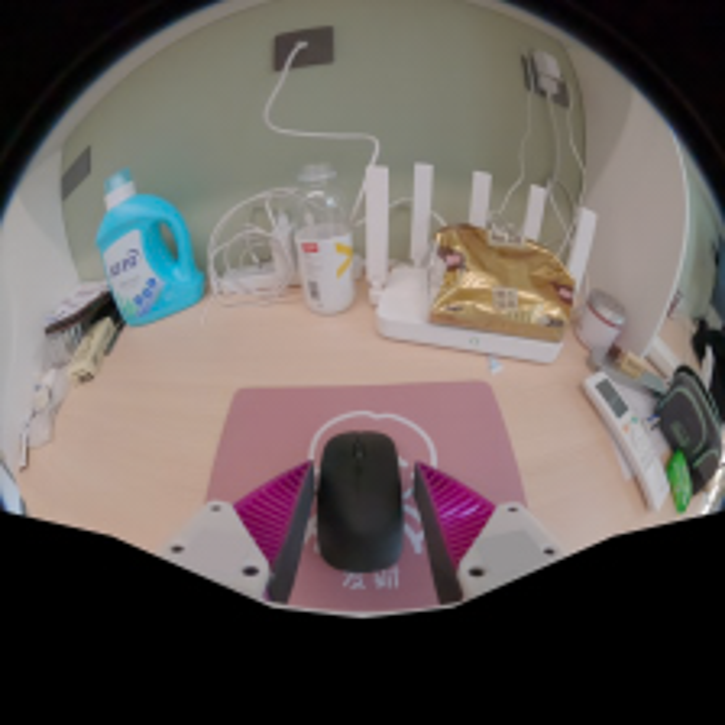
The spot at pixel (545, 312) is 0.067 m above the work surface.
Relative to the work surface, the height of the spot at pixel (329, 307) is 0.015 m.
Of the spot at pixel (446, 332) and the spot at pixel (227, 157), the spot at pixel (446, 332) is lower.
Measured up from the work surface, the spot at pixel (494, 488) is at 0.000 m.
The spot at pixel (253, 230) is 0.081 m above the work surface.
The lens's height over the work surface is 0.212 m.
